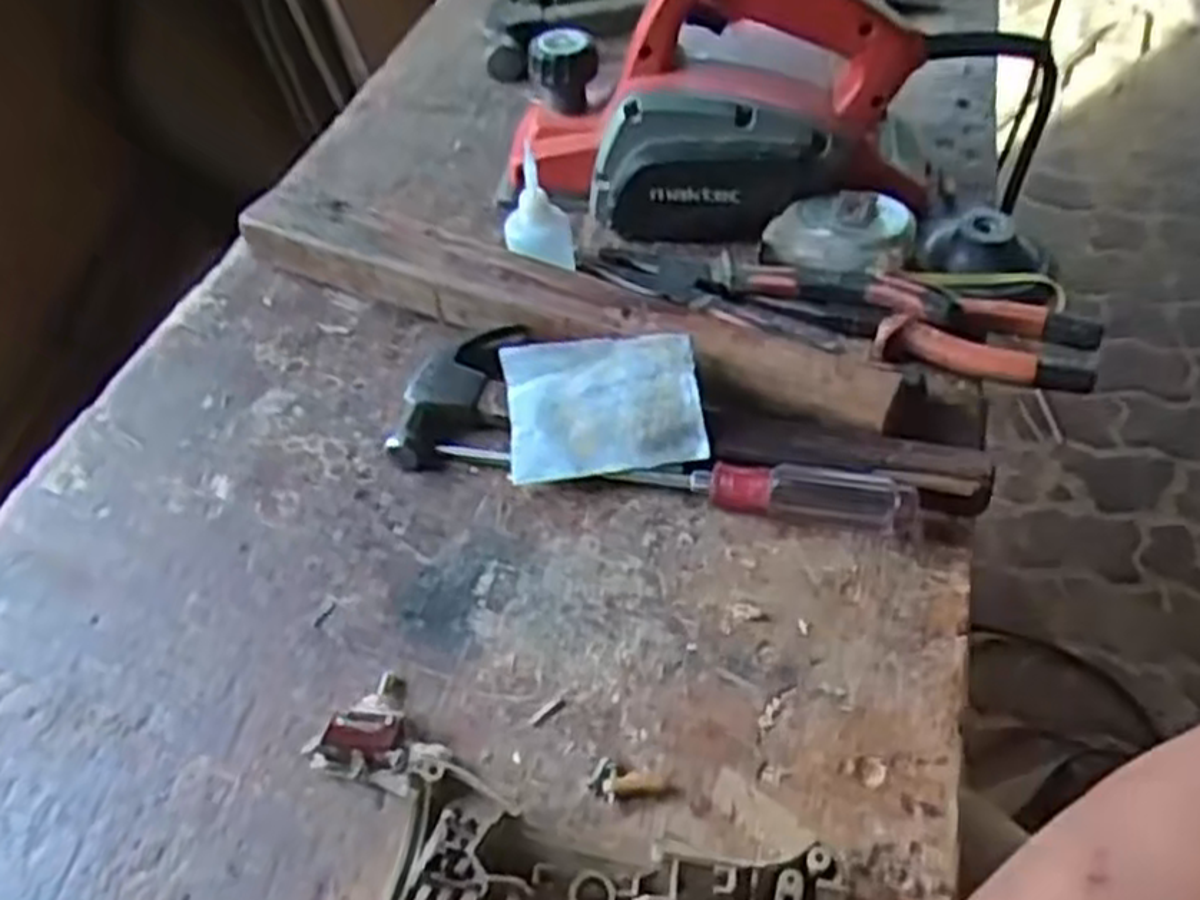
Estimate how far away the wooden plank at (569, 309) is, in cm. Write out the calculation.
Edge pixels: (247, 209), (887, 414)
True size parallel to the image plane ≈ 37.4 cm
Size in the image = √((887 - 247)² + (414 - 209)²) = 672 px
Focal length ≈ 1040 px
Distance = focal length × true size / size in the image = 1040 × 37.4 / 672 = 57.9 cm
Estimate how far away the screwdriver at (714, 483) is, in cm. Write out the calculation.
Edge pixels: (435, 449), (917, 507)
True size parallel to the image plane ≈ 23.1 cm
Size in the image = √((917 - 435)² + (507 - 449)²) = 485 px
Distance = focal length × true size / size in the image = 1040 × 23.1 / 485 = 49.5 cm
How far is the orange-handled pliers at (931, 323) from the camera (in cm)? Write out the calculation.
Edge pixels: (714, 273), (1096, 348)
True size parallel to the image plane ≈ 20.8 cm
Size in the image = √((1096 - 714)² + (348 - 273)²) = 389 px
Distance = focal length × true size / size in the image = 1040 × 20.8 / 389 = 55.6 cm
